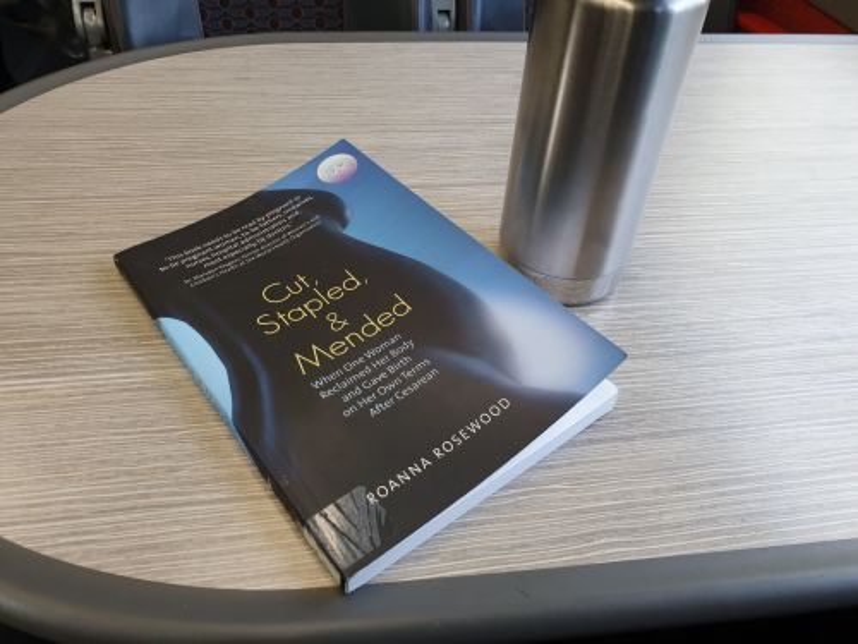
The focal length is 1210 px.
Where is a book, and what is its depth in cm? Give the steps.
Pixel: (369, 354)
Opposite edges: (146, 241), (544, 454)
Span in the image = √((544 - 146)² + (454 - 241)²) = 451 px
True span ≈ 18.0 cm
Depth = focal length · true span / span in the image = 1210 · 18.0 / 451 = 48.3 cm
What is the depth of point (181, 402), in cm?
47.7
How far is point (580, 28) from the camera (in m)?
0.455
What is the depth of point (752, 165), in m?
0.647
